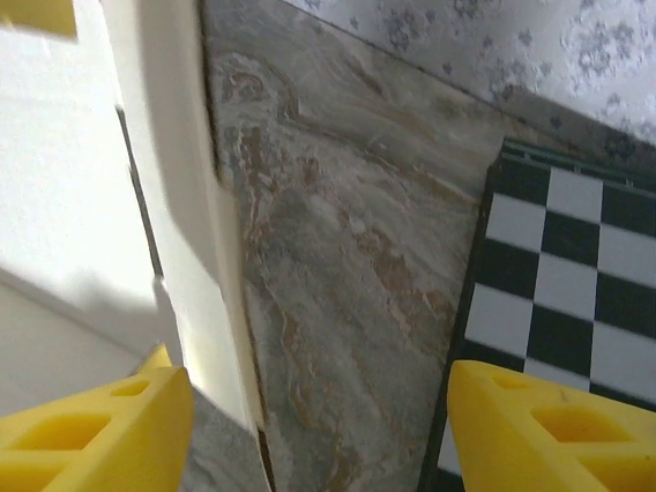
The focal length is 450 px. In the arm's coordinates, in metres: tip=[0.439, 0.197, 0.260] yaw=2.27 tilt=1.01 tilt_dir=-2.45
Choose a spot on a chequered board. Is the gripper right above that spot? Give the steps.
Chequered board: pixel (576, 304)
Where the gripper would land: (317, 467)
Gap right in the picture ≈ 0.178 m
Gap up in the picture ≈ 0.091 m
Picture right, in the arm's axes = (cos(yaw), sin(yaw)) = (cos(2.27), sin(2.27)) = (-0.644, 0.765)
Picture up, in the arm's axes = (-sin(yaw), cos(yaw)) = (-0.765, -0.644)
Move = gap right * picture right + gap up * picture up = 0.178 * (-0.644, 0.765) + 0.091 * (-0.765, -0.644) = (-0.184, 0.078) m
New position = tip + move = (0.439, 0.197) + (-0.184, 0.078) = (0.255, 0.275) m
Distance to move = sqrt((-0.184)^2 + 0.078^2) = 0.200 m
Lined up (within 0.02 m)? 0.200 >= 0.02, so no
